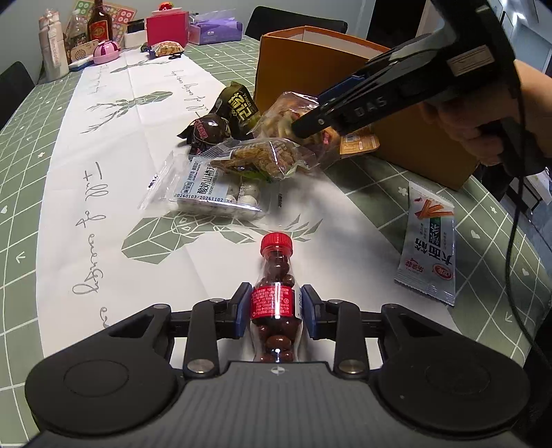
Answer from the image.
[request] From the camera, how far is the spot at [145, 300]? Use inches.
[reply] Roughly 6.0 in.
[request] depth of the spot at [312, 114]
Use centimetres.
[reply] Roughly 18.4 cm.
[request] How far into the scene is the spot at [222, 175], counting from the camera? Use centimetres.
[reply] Roughly 21.0 cm.
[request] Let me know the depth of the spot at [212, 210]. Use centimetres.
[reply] Roughly 19.8 cm.
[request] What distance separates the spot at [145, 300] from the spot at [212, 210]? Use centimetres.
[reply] Roughly 8.6 cm.
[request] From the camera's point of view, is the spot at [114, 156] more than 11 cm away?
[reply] Yes.
